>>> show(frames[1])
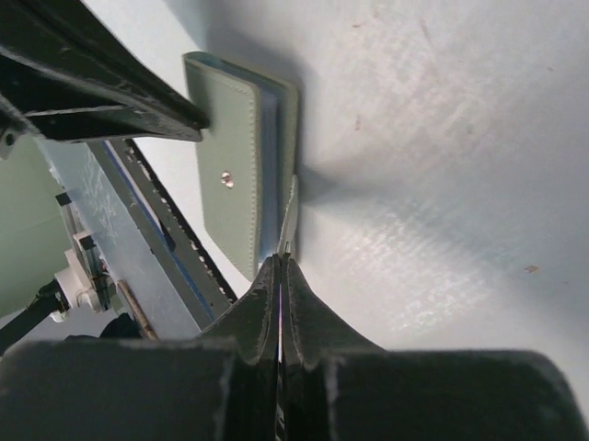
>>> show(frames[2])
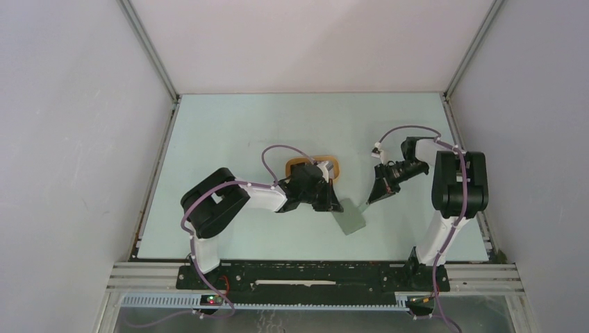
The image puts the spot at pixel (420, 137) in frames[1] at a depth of 131 millimeters.
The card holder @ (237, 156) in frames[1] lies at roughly 183 millimeters from the camera.
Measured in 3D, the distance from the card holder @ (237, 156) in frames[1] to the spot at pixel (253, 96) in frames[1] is 34 millimeters.
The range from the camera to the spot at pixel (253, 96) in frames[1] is 157 millimeters.
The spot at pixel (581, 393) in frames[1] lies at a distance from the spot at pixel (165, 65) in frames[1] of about 264 millimeters.
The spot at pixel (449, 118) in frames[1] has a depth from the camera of 121 millimeters.
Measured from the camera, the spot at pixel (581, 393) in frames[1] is 124 millimeters away.
